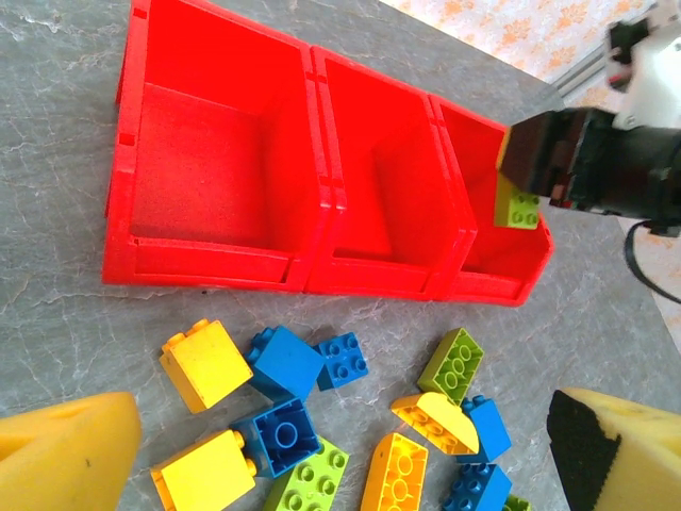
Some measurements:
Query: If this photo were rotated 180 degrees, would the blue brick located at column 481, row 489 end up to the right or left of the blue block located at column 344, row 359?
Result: left
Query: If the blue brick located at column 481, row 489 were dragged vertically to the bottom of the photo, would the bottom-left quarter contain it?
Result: no
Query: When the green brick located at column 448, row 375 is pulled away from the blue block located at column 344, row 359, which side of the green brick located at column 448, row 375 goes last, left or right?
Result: left
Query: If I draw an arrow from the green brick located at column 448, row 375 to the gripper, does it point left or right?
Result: left
